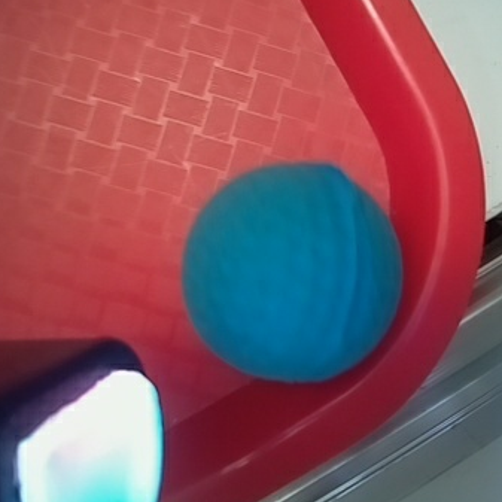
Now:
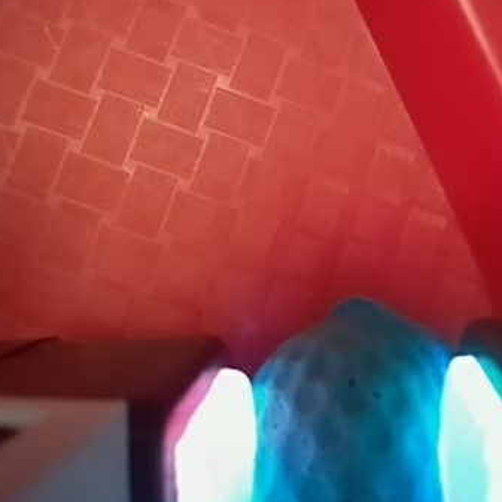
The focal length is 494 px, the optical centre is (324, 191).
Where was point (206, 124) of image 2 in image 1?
[185, 47]
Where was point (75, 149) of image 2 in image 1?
[104, 69]
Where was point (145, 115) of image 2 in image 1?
[146, 44]
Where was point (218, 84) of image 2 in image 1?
[191, 21]
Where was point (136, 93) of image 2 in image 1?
[139, 30]
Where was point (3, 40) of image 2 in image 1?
[53, 4]
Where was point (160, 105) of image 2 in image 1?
[155, 37]
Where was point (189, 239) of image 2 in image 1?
[179, 120]
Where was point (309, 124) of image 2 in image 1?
[252, 43]
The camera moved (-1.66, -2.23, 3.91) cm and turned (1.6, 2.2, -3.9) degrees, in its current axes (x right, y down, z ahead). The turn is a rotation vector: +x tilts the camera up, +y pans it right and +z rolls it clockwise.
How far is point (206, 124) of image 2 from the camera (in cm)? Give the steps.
In image 1: (185, 47)
Lens distortion: small
With the camera's turn undone = (185, 47) rotated by (-1.6, -2.2, 3.9) degrees = (175, 51)
Parallax in y = 51 - 124 = -73 px
Pixels from centre = 51 - 191 = -140 px
Depth = (focal length * move down - pixels from centre * move ahead) / parallax = (494 * (-2.23) - (-140) * 3.91) / (-73) = (-1101.62 - (-547.4)) / (-73) = -554.22 / (-73) = 7.6 cm
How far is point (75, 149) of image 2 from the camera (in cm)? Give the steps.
In image 1: (104, 69)
Lens distortion: too large to triangulate
Estimated depth ≈ 7.0 cm
